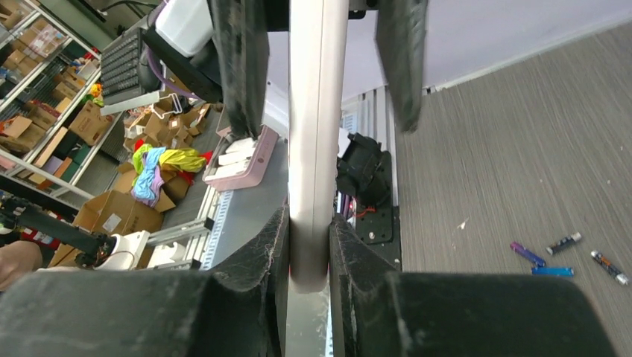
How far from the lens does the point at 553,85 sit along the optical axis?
53.8cm

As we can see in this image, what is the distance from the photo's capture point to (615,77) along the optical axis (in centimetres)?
49.0

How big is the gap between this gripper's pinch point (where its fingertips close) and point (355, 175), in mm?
362

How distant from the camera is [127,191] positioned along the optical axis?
2740mm

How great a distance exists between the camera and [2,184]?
296.8 cm

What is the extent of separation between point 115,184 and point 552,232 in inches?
132.68

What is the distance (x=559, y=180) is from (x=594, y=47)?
0.877 feet

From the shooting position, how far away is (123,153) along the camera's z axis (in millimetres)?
3650

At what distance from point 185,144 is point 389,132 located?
9.430 feet

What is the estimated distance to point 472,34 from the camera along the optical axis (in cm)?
65.0

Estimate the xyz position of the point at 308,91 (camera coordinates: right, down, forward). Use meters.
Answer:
(-0.003, -0.026, 0.096)

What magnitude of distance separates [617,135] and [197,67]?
587 millimetres

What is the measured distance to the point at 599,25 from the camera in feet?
1.83

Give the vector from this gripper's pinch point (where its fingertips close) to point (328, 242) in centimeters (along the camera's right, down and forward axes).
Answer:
(0.7, 0.7, -2.5)

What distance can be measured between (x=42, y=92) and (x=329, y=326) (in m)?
3.96

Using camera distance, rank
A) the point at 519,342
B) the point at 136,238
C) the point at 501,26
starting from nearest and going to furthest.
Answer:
the point at 519,342
the point at 501,26
the point at 136,238

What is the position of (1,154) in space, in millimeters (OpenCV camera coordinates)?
(-2687, -214, 2711)

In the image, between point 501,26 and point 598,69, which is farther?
point 501,26

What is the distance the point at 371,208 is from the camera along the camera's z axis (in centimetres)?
58.9

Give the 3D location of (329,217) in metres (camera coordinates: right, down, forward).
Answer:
(0.004, 0.014, 0.120)

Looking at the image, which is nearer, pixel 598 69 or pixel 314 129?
pixel 314 129

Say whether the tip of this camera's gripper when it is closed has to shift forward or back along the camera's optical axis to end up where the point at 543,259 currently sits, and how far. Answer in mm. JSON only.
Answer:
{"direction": "forward", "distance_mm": 263}

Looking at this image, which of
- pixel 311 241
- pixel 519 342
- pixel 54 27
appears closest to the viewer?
pixel 519 342

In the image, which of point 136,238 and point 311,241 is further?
point 136,238

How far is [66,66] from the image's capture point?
3423 millimetres

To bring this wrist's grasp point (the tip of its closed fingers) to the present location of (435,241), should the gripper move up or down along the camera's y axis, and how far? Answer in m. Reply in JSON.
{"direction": "down", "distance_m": 0.080}

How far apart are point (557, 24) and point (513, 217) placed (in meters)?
0.41
